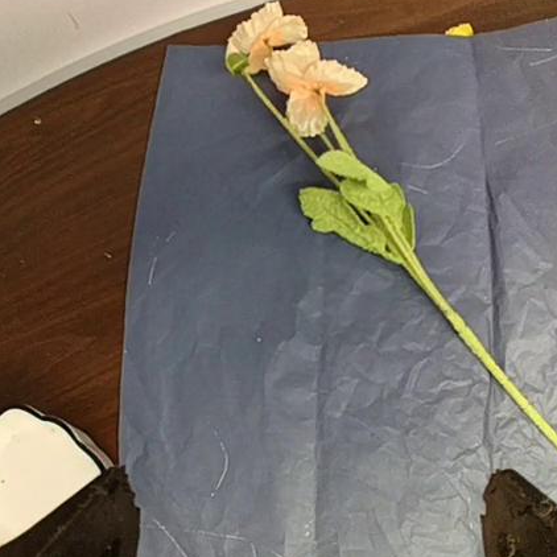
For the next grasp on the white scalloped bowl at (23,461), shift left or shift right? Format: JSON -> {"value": "left"}
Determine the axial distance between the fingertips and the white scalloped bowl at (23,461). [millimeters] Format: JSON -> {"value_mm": 114}
